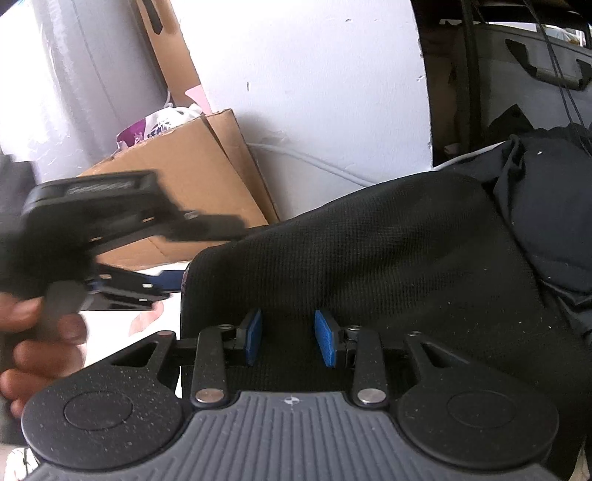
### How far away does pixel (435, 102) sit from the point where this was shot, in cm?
approximately 42.1 cm

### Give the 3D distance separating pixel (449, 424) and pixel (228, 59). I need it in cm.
approximately 32.4 cm

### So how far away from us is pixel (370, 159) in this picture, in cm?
approximately 29.3 cm

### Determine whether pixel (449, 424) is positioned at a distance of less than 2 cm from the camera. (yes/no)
no

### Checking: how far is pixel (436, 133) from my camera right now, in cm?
approximately 45.7 cm

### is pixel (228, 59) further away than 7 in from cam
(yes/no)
yes

